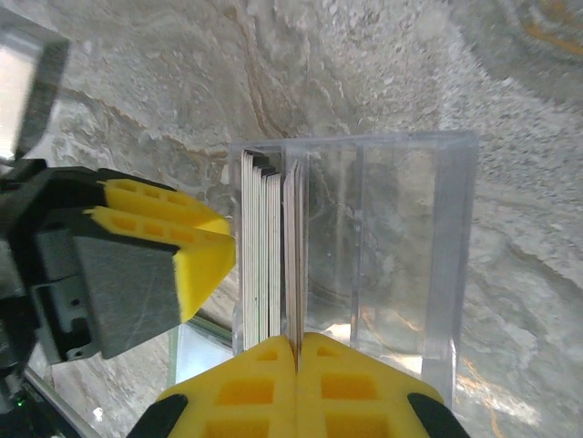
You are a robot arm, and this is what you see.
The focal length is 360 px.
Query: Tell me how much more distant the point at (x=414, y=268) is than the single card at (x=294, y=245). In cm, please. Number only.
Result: 7.2
